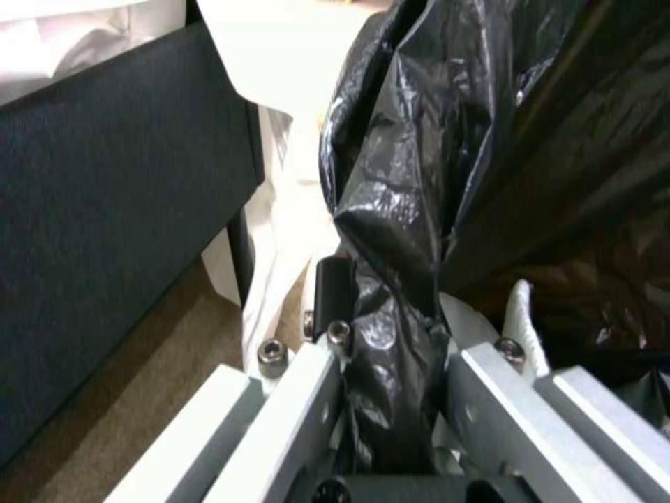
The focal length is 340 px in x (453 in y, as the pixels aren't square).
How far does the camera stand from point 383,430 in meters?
0.088

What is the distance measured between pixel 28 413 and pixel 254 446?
0.253 m

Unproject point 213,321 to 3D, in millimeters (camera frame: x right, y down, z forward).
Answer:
(-184, 80, 514)

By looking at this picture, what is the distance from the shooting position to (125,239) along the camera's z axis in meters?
0.256

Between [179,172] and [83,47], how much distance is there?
0.096 meters

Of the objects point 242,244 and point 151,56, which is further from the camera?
point 242,244

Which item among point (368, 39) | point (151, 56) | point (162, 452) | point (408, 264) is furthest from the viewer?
point (151, 56)

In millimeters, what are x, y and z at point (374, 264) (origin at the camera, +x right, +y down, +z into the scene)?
(11, 3, 98)

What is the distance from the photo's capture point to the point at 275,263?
43.0 cm

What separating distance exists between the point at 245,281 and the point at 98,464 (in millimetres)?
230

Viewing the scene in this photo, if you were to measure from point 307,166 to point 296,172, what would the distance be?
14mm

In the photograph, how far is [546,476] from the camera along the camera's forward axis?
2.55 inches

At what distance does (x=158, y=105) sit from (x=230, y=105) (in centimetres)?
7.6

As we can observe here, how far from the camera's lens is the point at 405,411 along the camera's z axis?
8.8 cm

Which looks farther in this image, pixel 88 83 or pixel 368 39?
pixel 88 83

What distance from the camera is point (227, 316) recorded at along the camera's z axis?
519 mm

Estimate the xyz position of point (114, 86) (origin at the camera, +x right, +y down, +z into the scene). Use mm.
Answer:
(-145, -81, 221)

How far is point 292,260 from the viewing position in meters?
0.424

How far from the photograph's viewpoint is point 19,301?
205 mm

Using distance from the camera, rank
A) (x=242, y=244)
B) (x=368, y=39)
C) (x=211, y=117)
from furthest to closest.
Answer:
(x=242, y=244)
(x=211, y=117)
(x=368, y=39)

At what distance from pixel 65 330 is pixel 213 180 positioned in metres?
0.146

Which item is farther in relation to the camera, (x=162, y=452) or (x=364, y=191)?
(x=364, y=191)

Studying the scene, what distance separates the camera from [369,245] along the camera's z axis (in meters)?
0.098
